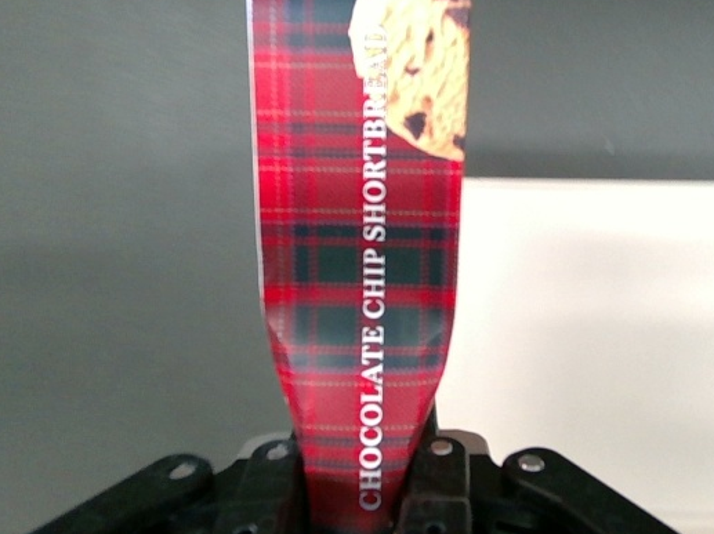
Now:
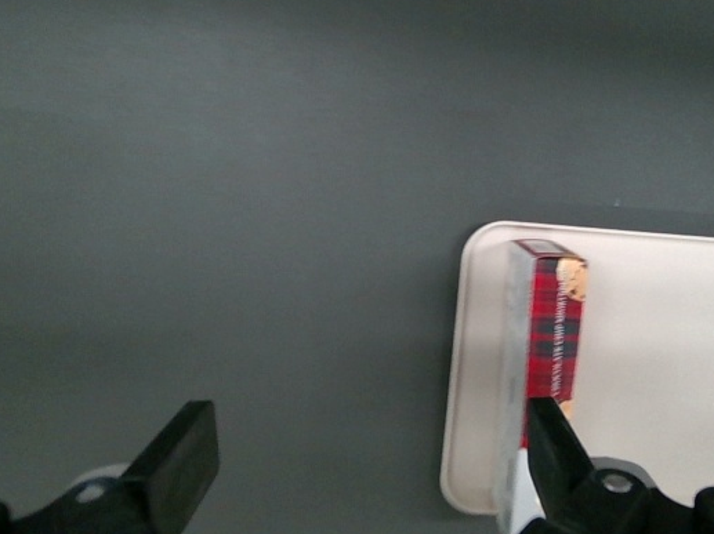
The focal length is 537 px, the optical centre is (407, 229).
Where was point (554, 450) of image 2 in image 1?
on the gripper
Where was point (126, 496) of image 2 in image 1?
on the gripper
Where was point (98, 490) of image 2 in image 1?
on the gripper
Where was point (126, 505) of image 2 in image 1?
on the gripper
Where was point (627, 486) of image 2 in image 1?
on the gripper
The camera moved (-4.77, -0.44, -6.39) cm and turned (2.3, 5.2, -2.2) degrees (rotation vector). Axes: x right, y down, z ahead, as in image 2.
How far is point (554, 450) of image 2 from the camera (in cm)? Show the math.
In image 1: it moves with the camera, so can't triangulate
Depth: about 11.8 cm
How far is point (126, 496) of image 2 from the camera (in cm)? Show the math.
In image 1: it moves with the camera, so can't triangulate
Depth: about 10.6 cm
